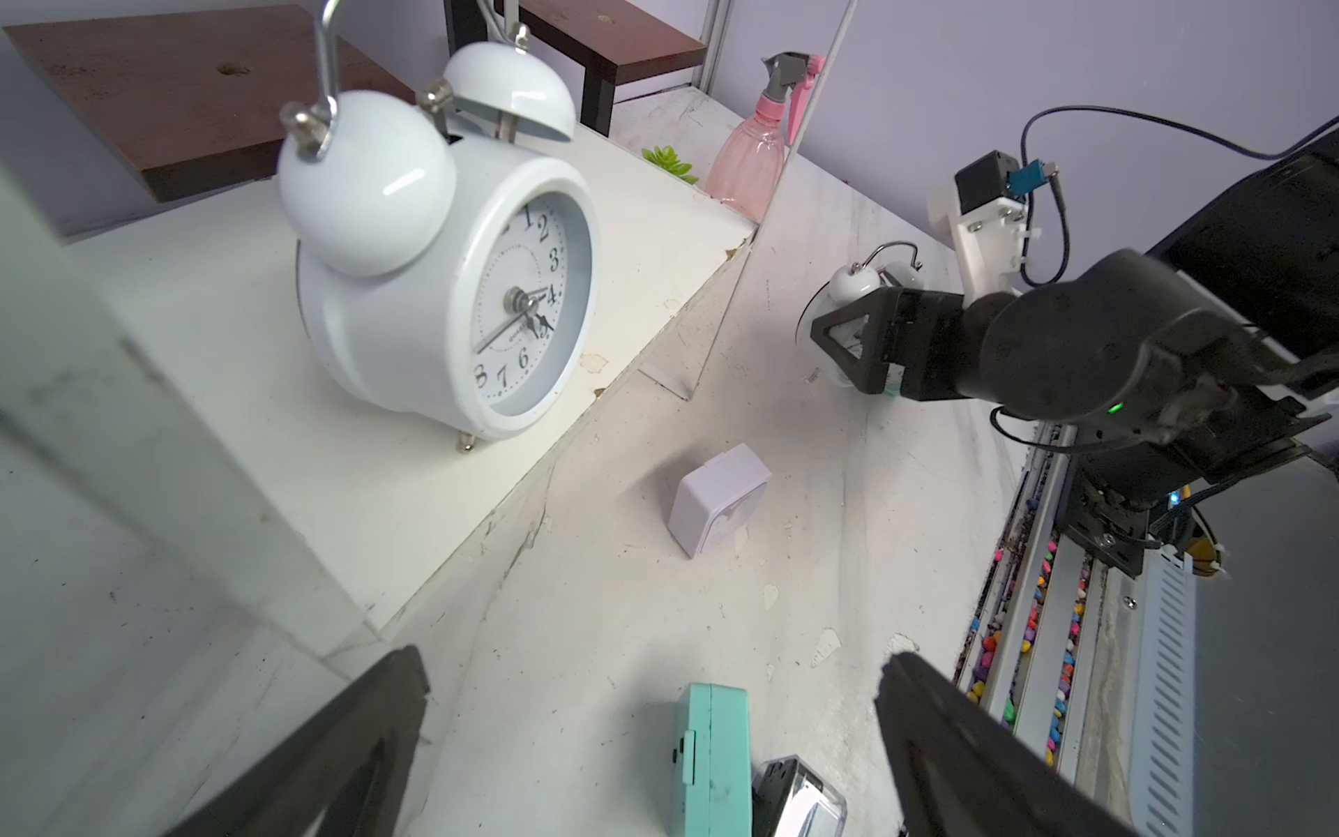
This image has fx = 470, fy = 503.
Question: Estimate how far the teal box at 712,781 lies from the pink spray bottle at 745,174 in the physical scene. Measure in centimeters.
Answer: 54.6cm

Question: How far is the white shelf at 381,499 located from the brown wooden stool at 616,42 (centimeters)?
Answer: 44.7cm

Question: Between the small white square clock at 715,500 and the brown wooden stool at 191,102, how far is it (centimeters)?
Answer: 35.3cm

